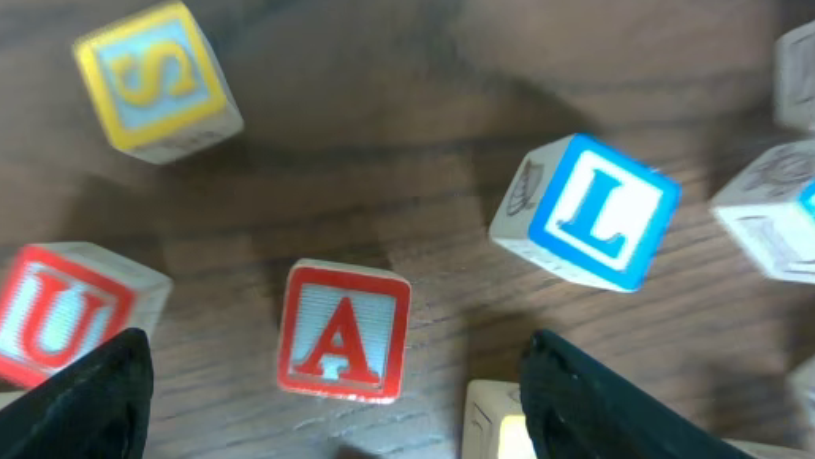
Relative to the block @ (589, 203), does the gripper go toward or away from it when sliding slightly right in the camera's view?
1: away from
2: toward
2
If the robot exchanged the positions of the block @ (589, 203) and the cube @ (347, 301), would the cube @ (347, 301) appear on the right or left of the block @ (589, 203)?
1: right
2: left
1
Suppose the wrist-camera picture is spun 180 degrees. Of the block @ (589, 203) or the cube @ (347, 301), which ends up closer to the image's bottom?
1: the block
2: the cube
1
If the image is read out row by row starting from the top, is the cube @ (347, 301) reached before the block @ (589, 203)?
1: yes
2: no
2
